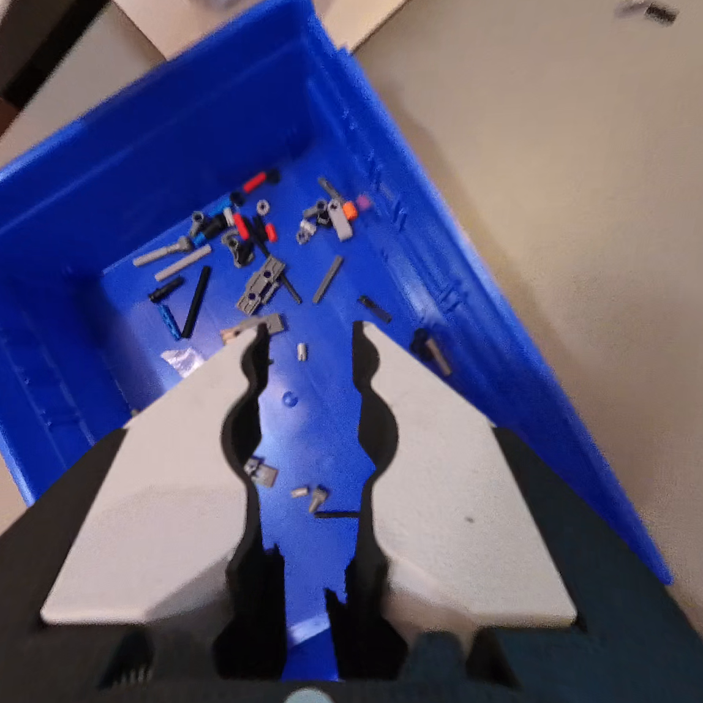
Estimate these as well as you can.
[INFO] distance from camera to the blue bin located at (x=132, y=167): 245 mm
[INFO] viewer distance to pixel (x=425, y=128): 312 mm
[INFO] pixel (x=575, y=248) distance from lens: 303 mm
